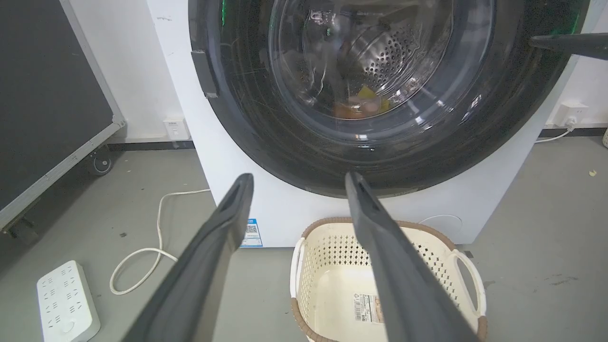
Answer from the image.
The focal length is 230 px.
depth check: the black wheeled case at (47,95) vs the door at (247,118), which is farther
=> black wheeled case
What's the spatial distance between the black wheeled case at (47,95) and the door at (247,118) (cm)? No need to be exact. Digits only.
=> 83
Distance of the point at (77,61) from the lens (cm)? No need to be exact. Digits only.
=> 80
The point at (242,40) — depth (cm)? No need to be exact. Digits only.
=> 31
